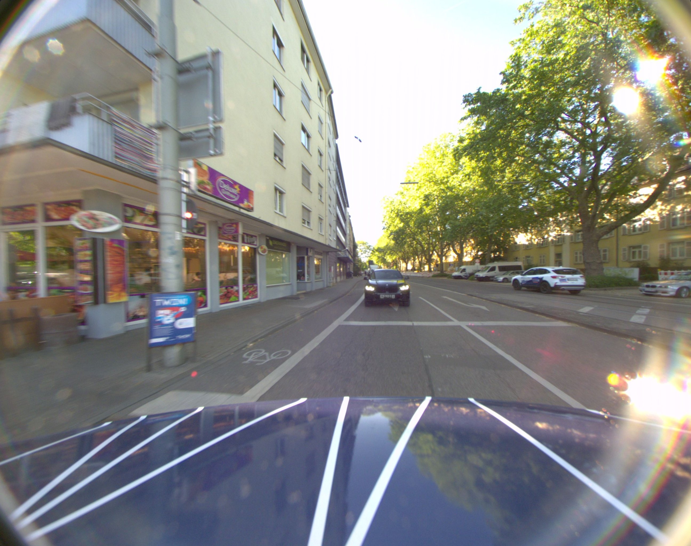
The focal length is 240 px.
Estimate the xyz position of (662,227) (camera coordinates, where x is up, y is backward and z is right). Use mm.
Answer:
(4771, -24065, 31327)

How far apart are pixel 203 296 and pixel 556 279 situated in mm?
17714

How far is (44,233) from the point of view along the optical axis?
5.50 metres

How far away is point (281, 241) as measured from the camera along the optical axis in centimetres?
1305

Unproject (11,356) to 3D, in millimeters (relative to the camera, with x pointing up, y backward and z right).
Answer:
(-1485, -4487, -6211)

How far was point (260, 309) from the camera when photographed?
10.1 meters

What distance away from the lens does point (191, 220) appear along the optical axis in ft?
13.7

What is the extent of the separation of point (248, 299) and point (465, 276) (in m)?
37.5

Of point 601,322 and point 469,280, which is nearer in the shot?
point 601,322

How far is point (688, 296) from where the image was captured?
41.7 ft

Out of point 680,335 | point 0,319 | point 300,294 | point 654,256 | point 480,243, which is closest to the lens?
point 0,319

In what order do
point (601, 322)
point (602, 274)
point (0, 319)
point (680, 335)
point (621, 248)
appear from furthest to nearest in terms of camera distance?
point (621, 248) → point (602, 274) → point (601, 322) → point (680, 335) → point (0, 319)

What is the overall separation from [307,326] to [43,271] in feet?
20.9

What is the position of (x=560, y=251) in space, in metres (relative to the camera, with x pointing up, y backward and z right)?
(3.60, -36.59, 32.24)

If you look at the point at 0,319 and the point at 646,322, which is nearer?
the point at 0,319

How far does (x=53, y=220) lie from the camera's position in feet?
17.9

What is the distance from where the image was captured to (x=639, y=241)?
26.2 meters

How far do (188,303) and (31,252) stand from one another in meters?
4.90

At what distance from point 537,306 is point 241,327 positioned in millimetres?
12551

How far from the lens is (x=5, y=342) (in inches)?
160

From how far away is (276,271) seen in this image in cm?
1391

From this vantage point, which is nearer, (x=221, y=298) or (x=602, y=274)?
(x=221, y=298)

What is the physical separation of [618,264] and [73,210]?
44.1 metres
